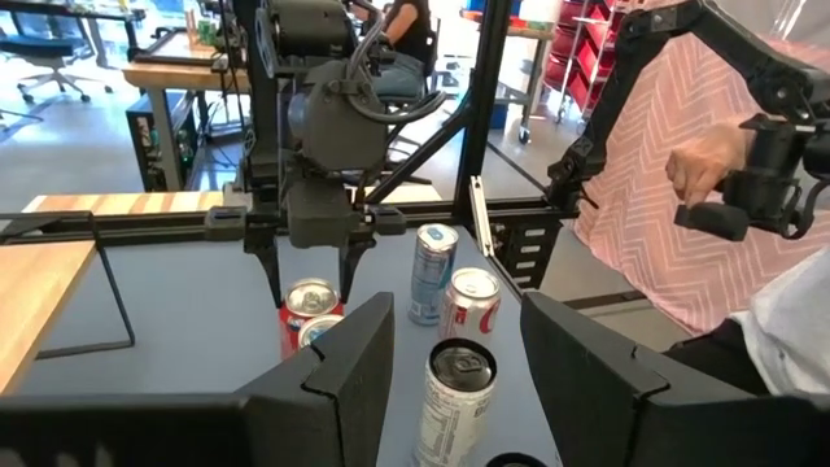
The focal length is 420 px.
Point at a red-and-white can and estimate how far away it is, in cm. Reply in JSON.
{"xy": [474, 293], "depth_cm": 47.0}
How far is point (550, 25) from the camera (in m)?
3.71
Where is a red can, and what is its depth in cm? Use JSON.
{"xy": [313, 299], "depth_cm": 42.8}
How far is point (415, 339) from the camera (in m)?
0.57
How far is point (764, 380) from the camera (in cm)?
59.9
